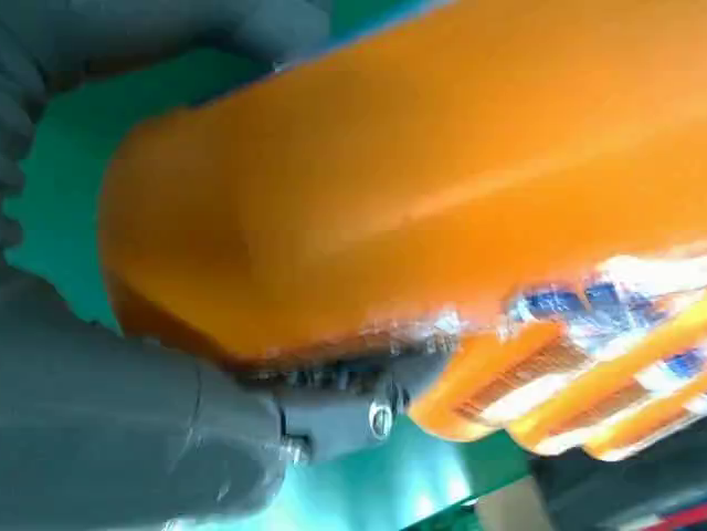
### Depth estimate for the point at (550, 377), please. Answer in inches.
8.5 in

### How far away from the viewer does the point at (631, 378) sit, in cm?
27.2 cm

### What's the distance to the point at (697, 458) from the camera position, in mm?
481 mm

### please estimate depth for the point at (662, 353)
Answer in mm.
261 mm

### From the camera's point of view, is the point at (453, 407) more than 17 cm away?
yes

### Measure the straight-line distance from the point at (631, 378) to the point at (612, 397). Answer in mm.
16 mm

